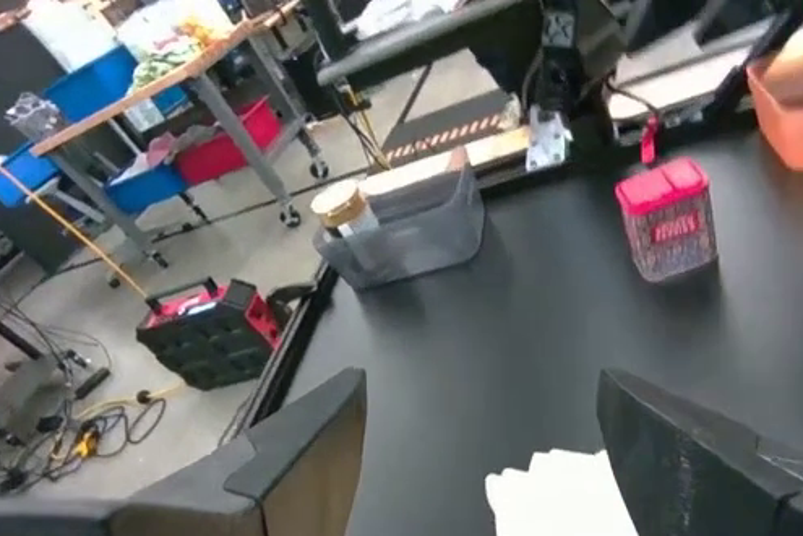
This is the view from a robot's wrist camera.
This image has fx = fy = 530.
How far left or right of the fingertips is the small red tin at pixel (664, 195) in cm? 17.1 cm right
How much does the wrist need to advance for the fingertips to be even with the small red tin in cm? 32.6 cm
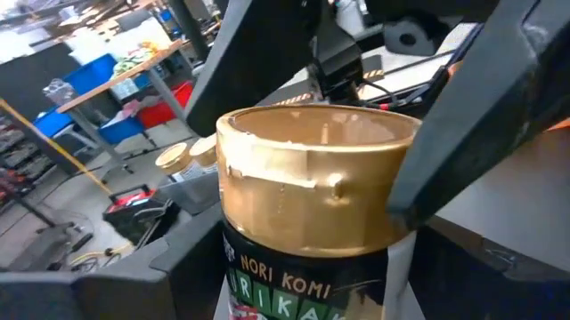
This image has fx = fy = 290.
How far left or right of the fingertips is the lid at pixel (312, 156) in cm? 0.5 cm left
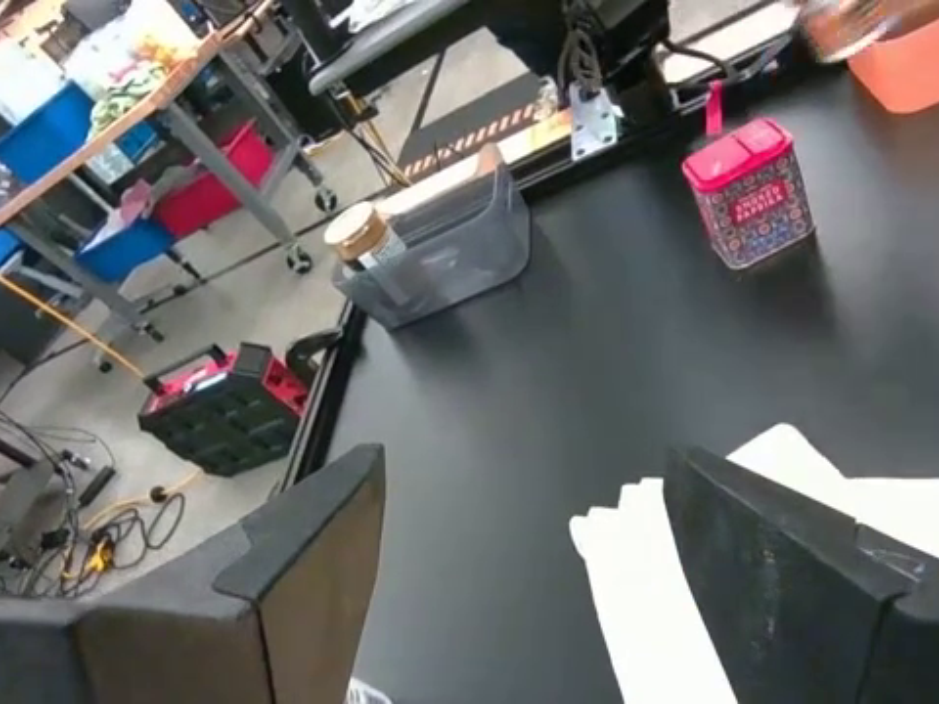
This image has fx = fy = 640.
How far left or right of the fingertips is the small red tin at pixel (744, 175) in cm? 17.2 cm right
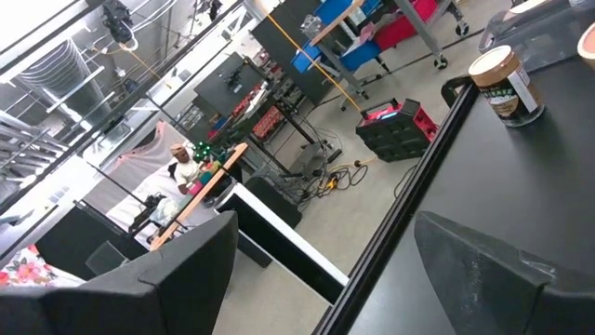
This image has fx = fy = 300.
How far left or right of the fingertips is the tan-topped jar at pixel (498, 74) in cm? 26.3 cm right
